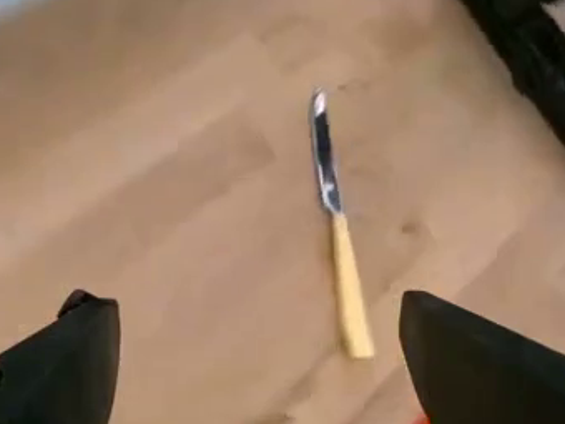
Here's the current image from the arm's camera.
i need the depth for point [329, 378]
(A) 27.2 cm
(B) 60.0 cm
(C) 18.3 cm
(D) 40.4 cm
Answer: D
Could you estimate how far point [564, 396] is from the camera?
(A) 7.0 cm
(B) 10.0 cm
Answer: A
distance from camera to point [409, 333]?
(A) 10.7 cm
(B) 2.6 cm
(C) 6.7 cm
(D) 4.1 cm
Answer: A
Which is the closer of the two, point [452, 180] or point [17, 137]?
(A) point [452, 180]
(B) point [17, 137]
Answer: B
Roughly how far is point [564, 396] from point [452, 180] in the actual scene?
(A) 128.5 cm
(B) 45.6 cm
(C) 215.8 cm
(D) 76.6 cm
Answer: B
Distance, point [329, 378] to point [286, 42]?
(A) 54.3 cm
(B) 13.5 cm
(C) 108.8 cm
(D) 27.1 cm
Answer: D
Give the depth of point [442, 295] relative to the camera.
(A) 27.8 cm
(B) 47.3 cm
Answer: B
